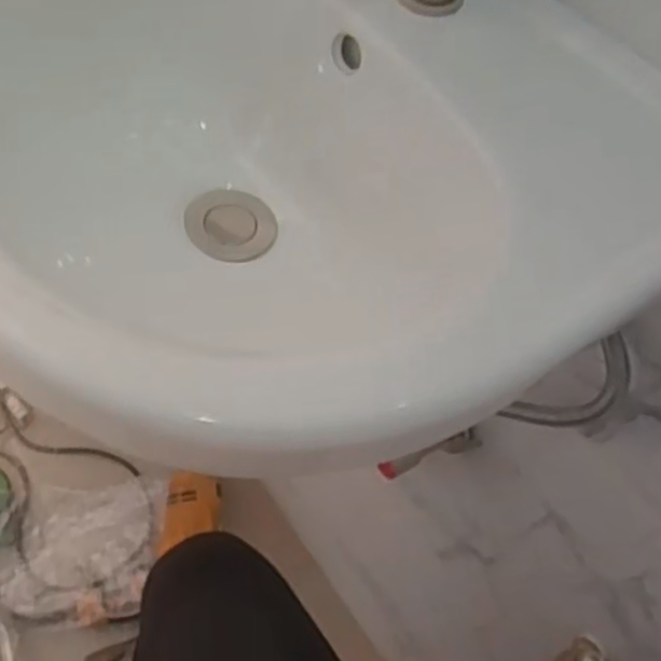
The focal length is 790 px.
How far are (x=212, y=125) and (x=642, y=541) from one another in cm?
41.5

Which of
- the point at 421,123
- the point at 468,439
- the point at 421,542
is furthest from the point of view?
the point at 421,542

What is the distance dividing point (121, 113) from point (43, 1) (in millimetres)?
83

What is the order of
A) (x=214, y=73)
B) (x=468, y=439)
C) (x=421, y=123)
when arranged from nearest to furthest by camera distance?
(x=421, y=123), (x=214, y=73), (x=468, y=439)

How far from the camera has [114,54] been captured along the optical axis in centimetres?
46.7

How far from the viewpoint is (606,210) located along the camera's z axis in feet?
1.26

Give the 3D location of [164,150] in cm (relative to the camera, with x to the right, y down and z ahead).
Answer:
(-10.9, -11.8, 49.7)

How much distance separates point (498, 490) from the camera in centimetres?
72.2

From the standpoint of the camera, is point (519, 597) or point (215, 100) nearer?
point (215, 100)

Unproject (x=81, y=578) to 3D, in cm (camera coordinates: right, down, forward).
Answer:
(-33.1, 32.4, 103.2)

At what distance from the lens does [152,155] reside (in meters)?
0.50

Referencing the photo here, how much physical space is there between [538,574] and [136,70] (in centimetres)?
54.2

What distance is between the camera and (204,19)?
47.1 centimetres

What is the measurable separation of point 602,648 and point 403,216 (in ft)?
1.49

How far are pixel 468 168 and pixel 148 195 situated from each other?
0.21 meters

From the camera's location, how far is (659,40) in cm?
42.7

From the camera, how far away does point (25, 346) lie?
290 mm

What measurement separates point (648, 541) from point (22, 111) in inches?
20.18

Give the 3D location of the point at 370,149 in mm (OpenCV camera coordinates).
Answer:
(21, -104, 451)

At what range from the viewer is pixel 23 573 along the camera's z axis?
3.365 ft

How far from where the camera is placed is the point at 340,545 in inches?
40.69

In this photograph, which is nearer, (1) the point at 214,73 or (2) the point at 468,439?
(1) the point at 214,73

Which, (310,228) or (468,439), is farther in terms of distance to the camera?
(468,439)
